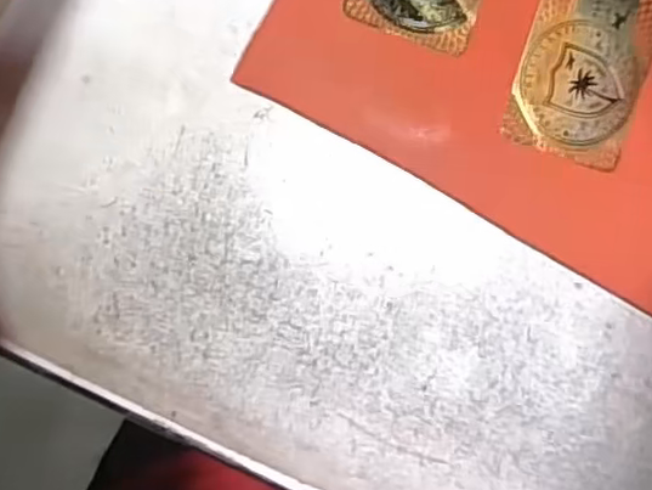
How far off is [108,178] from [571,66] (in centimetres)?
17.8

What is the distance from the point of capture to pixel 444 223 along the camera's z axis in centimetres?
29.6

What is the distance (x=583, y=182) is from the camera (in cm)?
29.6

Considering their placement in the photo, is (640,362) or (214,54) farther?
(640,362)

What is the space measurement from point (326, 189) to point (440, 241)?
0.049m

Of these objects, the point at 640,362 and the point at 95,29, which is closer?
the point at 95,29

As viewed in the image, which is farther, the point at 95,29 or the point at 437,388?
the point at 437,388

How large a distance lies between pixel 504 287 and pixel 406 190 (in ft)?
0.181

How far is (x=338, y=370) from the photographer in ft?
0.978

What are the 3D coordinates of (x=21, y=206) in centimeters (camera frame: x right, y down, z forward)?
(-10.9, -1.4, 27.4)

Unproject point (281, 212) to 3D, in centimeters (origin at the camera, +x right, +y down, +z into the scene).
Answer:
(-1.7, -1.3, 28.8)

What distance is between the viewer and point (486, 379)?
1.006ft

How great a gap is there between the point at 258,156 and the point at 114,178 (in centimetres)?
5.3

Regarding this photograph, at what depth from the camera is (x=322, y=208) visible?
11.41 inches

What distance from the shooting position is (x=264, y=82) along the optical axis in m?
0.279

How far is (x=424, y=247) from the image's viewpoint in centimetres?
29.7

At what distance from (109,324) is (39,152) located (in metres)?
0.067

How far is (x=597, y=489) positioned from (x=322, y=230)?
0.154 meters

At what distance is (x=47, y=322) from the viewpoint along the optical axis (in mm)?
281

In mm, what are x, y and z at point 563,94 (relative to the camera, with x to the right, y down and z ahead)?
(90, -57, 288)

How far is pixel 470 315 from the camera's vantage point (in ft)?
0.993
